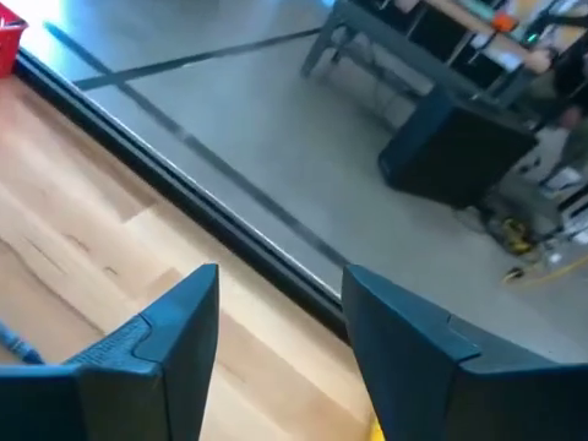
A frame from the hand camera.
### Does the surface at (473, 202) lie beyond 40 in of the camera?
Yes.

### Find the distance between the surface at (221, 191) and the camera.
1.66 m.

